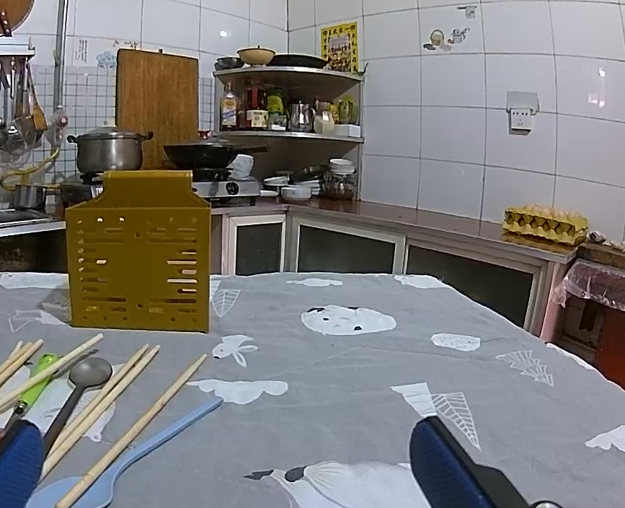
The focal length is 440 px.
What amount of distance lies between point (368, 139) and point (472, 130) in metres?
0.558

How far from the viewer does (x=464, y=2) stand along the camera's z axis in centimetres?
171.9

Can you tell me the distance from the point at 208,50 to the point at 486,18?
135.0 cm

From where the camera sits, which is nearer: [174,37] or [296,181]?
[174,37]

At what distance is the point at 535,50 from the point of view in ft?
5.116

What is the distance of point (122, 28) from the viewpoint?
66.09 inches

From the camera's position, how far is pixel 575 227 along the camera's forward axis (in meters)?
1.329

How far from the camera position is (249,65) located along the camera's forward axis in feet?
6.612

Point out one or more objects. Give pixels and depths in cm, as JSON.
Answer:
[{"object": "green-handled fork", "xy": [37, 389], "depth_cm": 28.5}, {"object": "yellow slotted utensil holder", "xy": [138, 268], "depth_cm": 42.4}, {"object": "corner shelf", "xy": [288, 105], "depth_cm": 222.5}, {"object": "light blue spoon", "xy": [122, 459], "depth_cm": 22.6}, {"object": "egg carton", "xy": [544, 224], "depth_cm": 140.8}, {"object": "metal spoon", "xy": [86, 376], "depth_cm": 30.7}]

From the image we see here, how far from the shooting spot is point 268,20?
2.302 m

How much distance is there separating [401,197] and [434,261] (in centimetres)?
73.6

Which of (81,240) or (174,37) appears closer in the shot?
(81,240)

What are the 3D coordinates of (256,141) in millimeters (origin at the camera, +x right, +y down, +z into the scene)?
(-272, -573, 2206)

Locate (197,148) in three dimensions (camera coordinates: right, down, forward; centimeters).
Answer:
(-43.1, -41.4, 164.6)

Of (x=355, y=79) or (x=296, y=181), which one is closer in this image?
(x=355, y=79)

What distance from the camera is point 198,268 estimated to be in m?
0.439

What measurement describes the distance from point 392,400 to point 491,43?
6.086 feet

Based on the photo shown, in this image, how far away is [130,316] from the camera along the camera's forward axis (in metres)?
0.431
